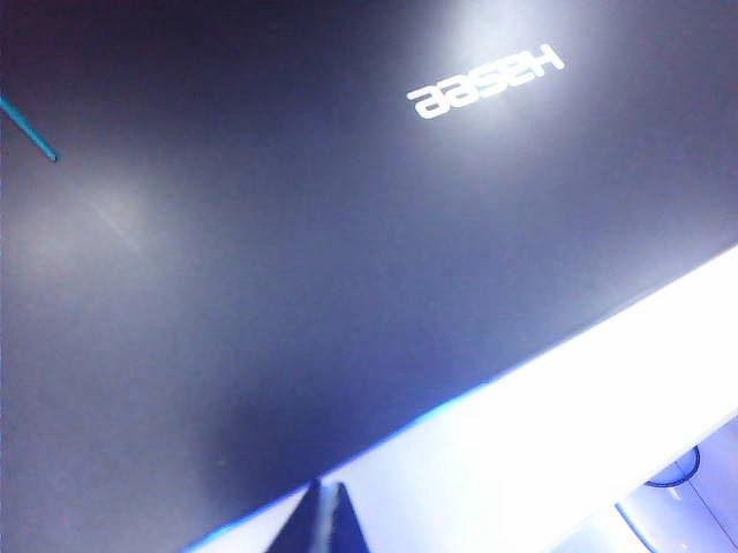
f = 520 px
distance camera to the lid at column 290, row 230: 132 mm.
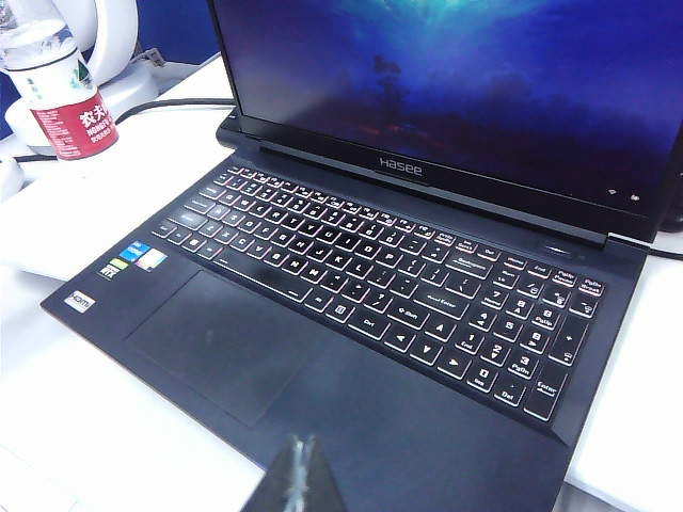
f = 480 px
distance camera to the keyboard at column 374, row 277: 333 mm.
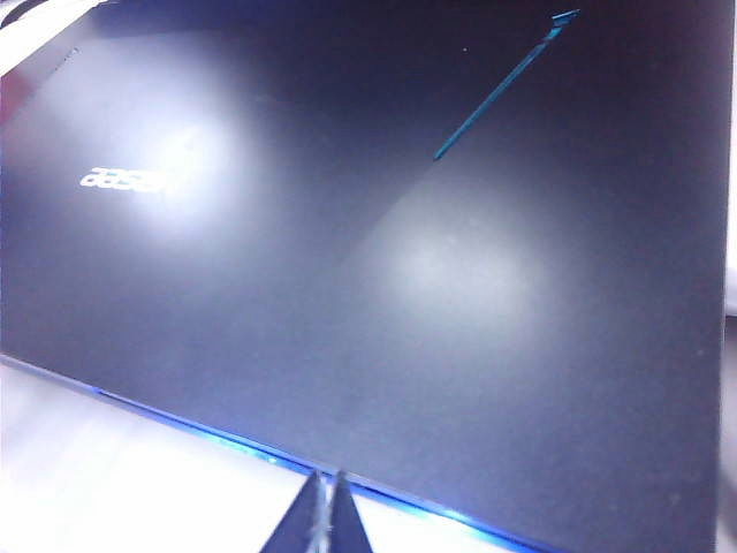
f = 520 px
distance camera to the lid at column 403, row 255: 134 mm.
